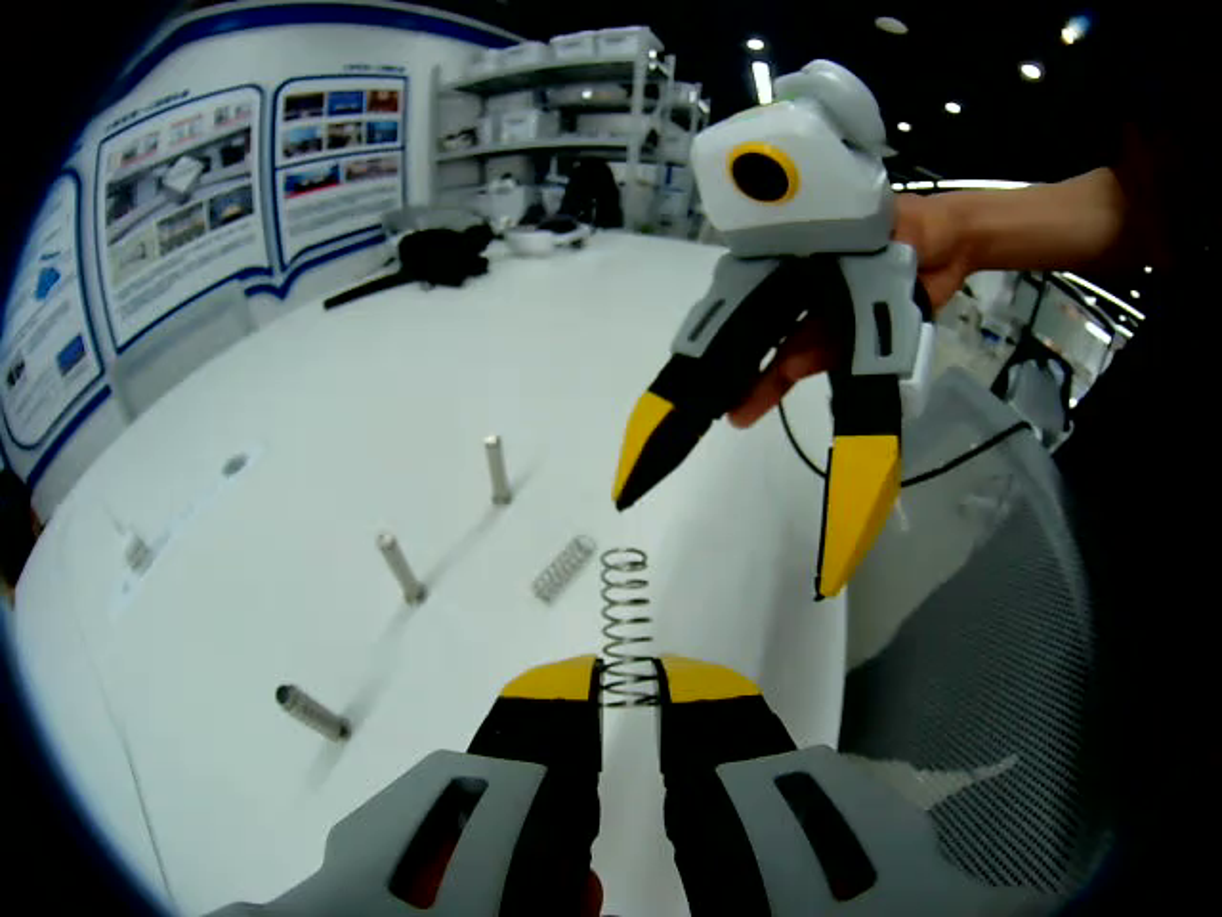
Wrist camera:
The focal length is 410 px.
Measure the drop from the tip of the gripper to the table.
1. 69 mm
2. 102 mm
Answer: 2.
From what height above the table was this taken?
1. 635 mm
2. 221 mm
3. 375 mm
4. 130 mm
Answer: 2.
